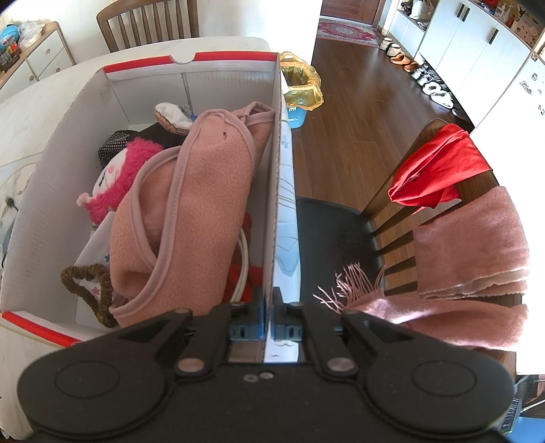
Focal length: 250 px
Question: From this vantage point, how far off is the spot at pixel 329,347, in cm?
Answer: I'd say 6.7 centimetres.

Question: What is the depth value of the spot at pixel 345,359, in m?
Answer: It's roughly 0.061 metres from the lens.

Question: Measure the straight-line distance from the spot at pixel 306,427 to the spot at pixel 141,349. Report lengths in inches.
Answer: About 2.0 inches, straight-line.

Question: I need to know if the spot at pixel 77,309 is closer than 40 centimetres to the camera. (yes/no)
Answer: yes

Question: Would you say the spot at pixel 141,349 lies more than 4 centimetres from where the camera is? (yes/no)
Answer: yes

